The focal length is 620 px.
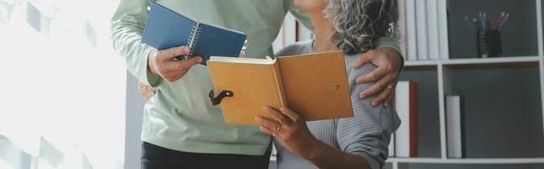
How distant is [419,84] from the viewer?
109 inches

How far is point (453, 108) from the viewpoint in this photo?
237 cm

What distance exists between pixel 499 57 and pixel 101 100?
1458 millimetres

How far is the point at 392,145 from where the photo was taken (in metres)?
2.35

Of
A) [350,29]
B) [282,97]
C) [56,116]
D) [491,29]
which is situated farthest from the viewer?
[491,29]

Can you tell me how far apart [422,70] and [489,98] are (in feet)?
1.05

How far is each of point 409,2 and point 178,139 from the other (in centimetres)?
120

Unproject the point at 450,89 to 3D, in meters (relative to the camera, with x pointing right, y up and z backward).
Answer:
(0.75, -0.02, -2.61)

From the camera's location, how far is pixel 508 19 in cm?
269

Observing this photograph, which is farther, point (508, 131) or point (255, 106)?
point (508, 131)

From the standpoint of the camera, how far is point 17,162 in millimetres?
1704

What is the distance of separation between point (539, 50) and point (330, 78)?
1.39 metres

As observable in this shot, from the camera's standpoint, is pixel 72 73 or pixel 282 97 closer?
pixel 282 97

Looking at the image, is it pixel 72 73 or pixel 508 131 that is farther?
pixel 508 131

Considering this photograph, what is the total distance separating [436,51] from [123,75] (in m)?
1.18

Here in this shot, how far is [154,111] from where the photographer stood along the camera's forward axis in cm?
162

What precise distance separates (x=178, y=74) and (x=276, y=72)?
265mm

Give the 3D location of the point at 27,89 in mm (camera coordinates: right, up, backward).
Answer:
(-680, -13, -1724)

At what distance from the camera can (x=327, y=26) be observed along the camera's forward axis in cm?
167

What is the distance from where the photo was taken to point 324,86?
1217 mm

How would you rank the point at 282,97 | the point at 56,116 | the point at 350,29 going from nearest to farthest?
the point at 282,97, the point at 350,29, the point at 56,116

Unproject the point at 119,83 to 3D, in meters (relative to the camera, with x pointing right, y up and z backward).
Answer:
(-0.55, 0.00, -2.25)

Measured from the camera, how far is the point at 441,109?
232 cm
